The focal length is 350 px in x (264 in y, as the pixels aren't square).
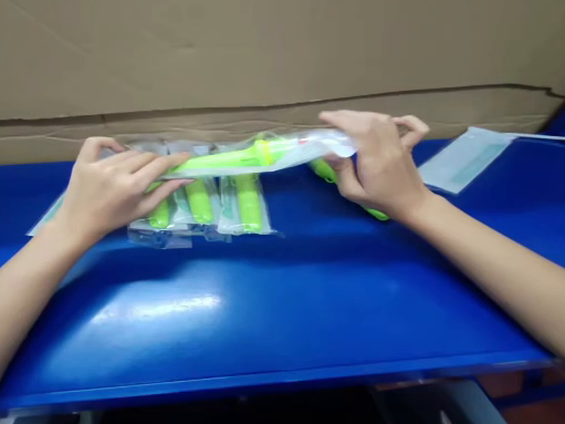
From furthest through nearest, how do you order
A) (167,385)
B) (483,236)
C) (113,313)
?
(483,236)
(113,313)
(167,385)

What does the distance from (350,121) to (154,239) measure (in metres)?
0.236

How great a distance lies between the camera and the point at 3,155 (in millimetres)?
452

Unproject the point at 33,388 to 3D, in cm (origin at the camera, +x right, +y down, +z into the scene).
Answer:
(-18.3, 17.2, 22.9)

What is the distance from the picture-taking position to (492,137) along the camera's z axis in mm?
588

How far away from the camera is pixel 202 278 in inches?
13.02

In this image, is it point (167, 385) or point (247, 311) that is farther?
point (247, 311)

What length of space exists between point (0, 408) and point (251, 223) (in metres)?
0.282

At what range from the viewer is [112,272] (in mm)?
321

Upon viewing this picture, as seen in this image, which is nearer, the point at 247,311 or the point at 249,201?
the point at 247,311

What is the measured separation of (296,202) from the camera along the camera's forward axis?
1.406 feet

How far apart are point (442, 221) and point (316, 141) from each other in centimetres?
14.9

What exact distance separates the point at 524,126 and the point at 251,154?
526mm

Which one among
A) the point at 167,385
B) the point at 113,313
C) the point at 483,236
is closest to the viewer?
the point at 167,385

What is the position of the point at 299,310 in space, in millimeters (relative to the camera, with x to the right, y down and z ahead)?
(12, 112, 311)

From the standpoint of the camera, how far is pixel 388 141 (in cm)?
31.3

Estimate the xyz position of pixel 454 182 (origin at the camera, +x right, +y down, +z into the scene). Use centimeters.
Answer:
(21.0, -5.0, 49.7)

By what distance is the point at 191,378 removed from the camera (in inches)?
9.93

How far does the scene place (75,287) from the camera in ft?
0.997

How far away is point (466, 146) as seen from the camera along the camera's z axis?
57.2 centimetres

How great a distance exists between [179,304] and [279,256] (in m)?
0.118

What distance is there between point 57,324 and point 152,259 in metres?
0.113
